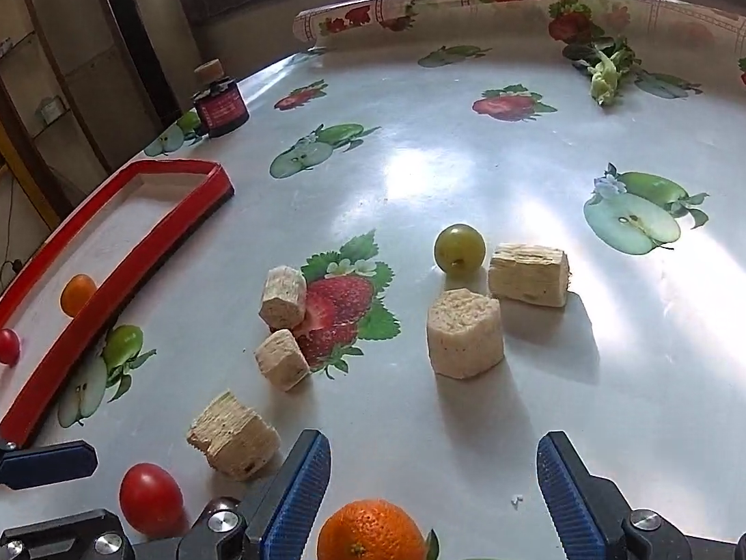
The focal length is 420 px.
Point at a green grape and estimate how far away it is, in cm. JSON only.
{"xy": [460, 247], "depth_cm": 20.0}
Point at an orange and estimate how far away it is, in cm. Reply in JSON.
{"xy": [371, 552], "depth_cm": 11.3}
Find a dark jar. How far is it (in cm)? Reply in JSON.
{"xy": [220, 105], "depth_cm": 39.6}
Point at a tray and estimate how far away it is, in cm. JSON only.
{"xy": [109, 296], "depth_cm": 23.2}
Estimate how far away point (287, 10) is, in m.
1.31
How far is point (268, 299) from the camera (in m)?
0.19
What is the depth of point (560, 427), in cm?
15.9
